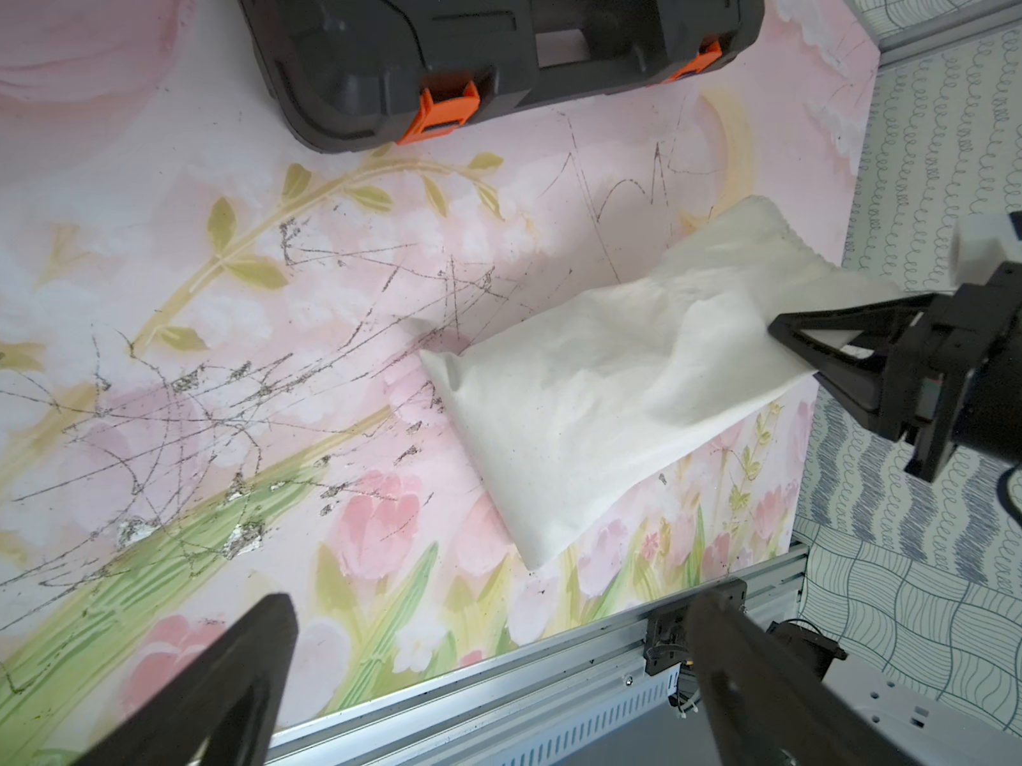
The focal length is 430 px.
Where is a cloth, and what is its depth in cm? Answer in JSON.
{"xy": [599, 389], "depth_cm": 27.4}
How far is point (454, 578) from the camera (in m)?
0.339
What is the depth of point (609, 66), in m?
0.290
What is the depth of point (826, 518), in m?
0.703
